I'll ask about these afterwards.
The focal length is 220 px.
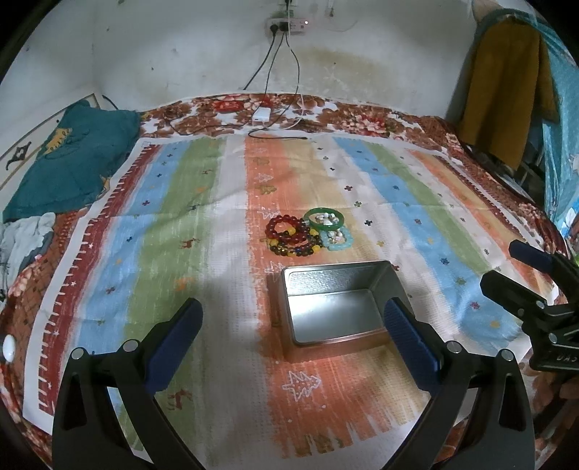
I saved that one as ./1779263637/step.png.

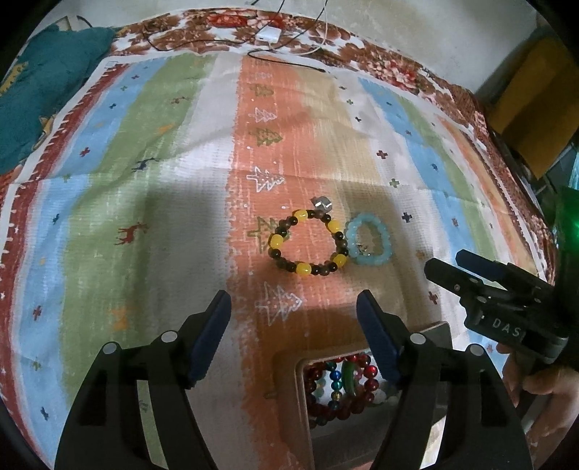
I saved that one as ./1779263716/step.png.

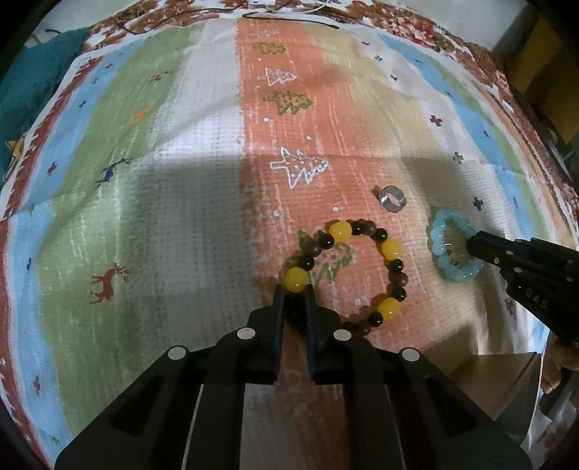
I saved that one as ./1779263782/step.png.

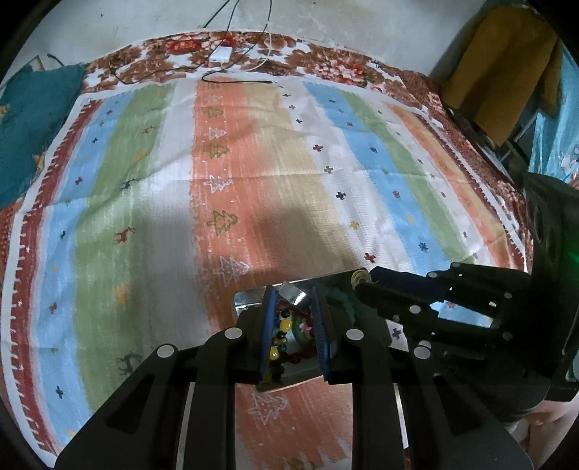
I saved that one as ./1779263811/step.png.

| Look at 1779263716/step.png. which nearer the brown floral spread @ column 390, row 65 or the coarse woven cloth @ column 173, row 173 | The coarse woven cloth. |
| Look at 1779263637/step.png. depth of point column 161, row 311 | 24.7 cm. |
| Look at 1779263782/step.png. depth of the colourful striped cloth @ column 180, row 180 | 13.4 cm. |
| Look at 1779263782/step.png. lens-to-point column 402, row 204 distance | 14.7 cm. |
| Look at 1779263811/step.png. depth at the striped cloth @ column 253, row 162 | 34.7 cm. |
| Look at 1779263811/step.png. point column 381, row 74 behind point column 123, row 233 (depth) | 52.3 cm. |
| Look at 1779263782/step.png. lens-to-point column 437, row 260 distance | 14.6 cm. |
